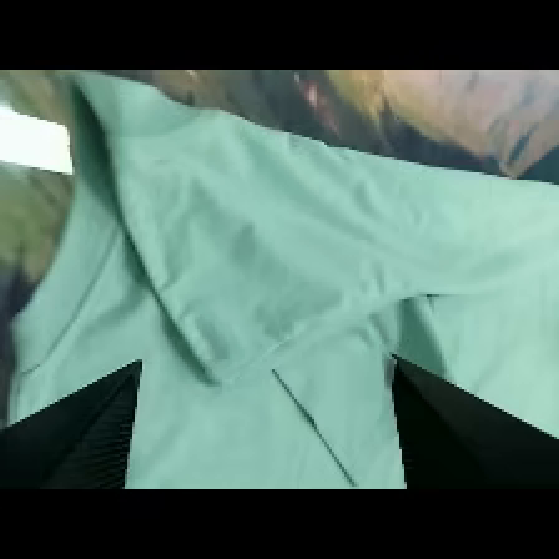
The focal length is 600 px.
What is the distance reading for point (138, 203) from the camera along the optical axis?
1.035ft

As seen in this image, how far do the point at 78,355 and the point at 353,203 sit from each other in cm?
21.4

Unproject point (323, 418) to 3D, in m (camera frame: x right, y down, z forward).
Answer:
(0.044, 0.091, 0.423)

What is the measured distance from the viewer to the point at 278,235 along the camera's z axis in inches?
14.83

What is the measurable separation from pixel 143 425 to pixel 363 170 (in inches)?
8.91

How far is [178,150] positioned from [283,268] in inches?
4.00

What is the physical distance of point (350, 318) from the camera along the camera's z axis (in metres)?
0.431

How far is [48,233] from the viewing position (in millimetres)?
291

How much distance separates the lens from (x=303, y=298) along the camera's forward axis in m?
0.396

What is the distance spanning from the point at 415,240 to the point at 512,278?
0.164 meters

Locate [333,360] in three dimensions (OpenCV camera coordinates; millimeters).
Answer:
(51, 51, 425)

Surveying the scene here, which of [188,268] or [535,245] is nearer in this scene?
[188,268]

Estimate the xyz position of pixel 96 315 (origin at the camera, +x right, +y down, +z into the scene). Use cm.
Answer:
(-8.5, 1.4, 31.2)

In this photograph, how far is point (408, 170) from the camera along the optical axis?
17.75 inches

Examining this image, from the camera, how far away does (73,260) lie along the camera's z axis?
0.987 feet

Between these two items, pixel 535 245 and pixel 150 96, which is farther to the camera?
pixel 535 245

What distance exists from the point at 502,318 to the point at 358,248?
0.755 ft

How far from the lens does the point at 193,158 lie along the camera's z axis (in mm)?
333

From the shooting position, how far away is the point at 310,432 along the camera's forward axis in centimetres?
42.0

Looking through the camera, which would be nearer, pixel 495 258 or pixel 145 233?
pixel 145 233

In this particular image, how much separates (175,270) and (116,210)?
0.153 ft
